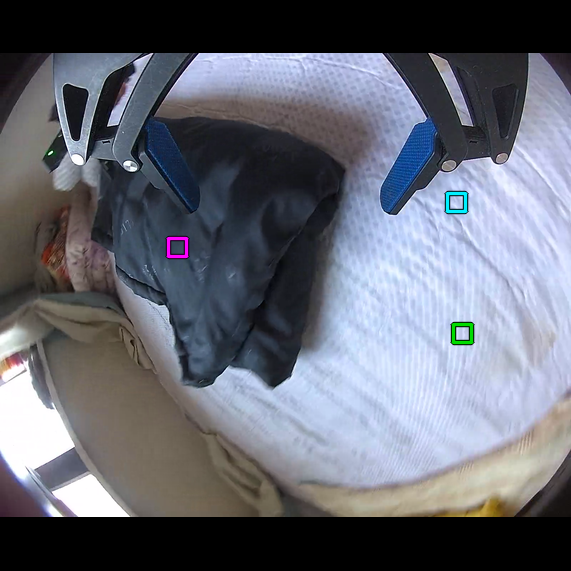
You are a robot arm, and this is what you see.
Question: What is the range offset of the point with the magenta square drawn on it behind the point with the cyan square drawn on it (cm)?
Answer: Around 7.9 cm deeper.

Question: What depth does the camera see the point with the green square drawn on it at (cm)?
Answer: Approximately 11.9 cm.

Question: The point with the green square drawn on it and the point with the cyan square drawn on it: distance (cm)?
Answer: About 9.0 cm.

